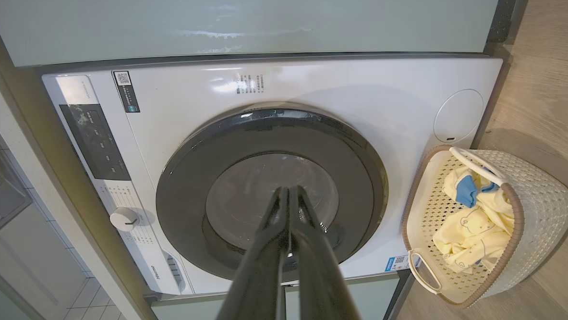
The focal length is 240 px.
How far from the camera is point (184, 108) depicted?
16.14 inches

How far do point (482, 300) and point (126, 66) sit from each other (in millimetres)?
876

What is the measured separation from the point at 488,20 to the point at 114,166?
0.72m

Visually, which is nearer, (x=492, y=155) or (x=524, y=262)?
(x=524, y=262)

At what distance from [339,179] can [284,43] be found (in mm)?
273

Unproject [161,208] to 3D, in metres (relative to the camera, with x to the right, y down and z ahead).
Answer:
(-0.235, 0.094, 0.457)

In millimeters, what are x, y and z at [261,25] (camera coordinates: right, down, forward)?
(-34, -205, 362)

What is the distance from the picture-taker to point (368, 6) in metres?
0.36

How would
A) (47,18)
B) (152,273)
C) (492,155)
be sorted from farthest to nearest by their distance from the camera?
(152,273) > (492,155) > (47,18)

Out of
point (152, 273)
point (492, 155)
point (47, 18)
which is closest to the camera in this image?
point (47, 18)

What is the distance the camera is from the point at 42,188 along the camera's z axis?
41.9 cm

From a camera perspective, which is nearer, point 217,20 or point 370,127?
point 217,20

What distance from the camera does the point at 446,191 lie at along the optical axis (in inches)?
18.03

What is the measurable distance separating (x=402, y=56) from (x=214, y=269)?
2.002 ft

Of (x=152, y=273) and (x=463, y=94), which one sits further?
(x=152, y=273)

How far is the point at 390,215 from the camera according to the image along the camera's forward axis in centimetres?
57.5

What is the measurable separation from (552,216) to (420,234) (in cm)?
27.4

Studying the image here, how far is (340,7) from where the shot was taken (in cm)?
35.8

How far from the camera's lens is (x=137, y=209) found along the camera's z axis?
50.4 cm

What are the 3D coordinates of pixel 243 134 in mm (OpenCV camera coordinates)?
(-68, -43, 406)

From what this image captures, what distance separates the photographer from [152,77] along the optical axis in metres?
0.38

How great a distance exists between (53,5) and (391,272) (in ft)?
3.19

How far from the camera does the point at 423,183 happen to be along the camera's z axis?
0.52 metres
